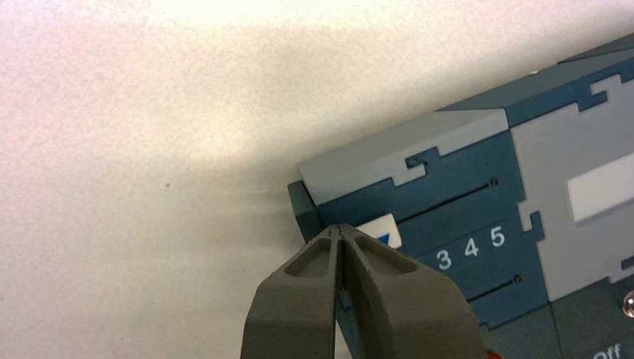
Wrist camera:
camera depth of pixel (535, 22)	0.238 m
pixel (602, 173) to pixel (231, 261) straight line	0.228 m
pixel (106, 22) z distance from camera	0.201 m
